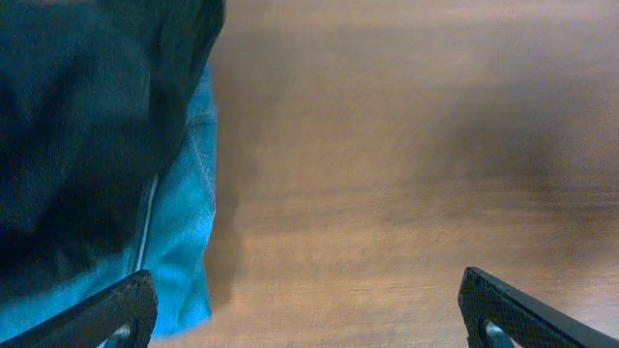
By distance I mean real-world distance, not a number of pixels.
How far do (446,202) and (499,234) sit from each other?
2.40 inches

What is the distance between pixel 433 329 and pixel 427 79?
28.7cm

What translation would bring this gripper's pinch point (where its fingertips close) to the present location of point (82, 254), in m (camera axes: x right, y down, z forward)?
(-0.142, 0.016, 0.100)

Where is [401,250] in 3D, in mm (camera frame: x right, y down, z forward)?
(92, 77, 316)

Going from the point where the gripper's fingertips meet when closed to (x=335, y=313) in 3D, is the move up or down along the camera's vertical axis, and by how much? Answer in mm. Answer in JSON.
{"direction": "down", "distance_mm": 97}

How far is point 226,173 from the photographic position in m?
0.35

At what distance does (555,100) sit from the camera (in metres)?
0.39

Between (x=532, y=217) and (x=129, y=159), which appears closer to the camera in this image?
(x=129, y=159)

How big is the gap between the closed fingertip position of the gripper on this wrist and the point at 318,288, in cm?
22.1

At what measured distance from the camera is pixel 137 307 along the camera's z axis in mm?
85

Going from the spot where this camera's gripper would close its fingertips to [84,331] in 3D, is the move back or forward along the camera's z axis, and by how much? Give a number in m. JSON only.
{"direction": "back", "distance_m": 0.029}

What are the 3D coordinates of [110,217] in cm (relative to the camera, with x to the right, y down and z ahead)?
(-13.4, 2.8, 21.0)

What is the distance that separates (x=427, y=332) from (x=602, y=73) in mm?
400

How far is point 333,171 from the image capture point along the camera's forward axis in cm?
34.7

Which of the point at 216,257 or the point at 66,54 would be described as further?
the point at 216,257

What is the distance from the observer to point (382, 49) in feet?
1.36

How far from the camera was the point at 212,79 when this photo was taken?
395 mm

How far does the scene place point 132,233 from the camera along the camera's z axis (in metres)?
0.24

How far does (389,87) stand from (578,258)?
0.27m

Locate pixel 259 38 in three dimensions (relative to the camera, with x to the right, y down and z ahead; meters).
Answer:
(-0.068, -0.184, 0.422)

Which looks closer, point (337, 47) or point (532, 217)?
point (532, 217)

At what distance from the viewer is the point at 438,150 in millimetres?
359

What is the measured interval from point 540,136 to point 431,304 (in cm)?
24.0

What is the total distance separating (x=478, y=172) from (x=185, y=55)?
1.105 feet

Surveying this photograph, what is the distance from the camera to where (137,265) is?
0.792ft

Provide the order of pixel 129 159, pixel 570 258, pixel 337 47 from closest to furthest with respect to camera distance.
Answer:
pixel 129 159 → pixel 570 258 → pixel 337 47

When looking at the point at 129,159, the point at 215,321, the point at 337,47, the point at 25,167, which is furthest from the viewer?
the point at 337,47
